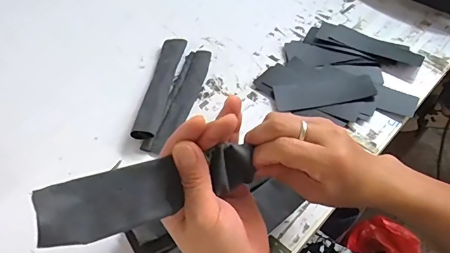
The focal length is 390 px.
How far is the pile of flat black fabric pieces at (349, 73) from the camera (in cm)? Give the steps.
Endpoints: (258, 76), (416, 109)
Physical size ≈ 24.7 cm
Size in the image = √((416 − 258)² + (109 − 76)²) = 161 px
Distance from the camera = focal length × physical size ÷ size in the image = 390 × 24.7 ÷ 161 = 59.8 cm
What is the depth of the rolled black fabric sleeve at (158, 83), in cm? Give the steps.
Endpoints: (177, 38), (141, 139)
Physical size ≈ 15.3 cm
Size in the image = √((177 − 141)² + (139 − 38)²) = 107 px
Distance from the camera = focal length × physical size ÷ size in the image = 390 × 15.3 ÷ 107 = 55.8 cm
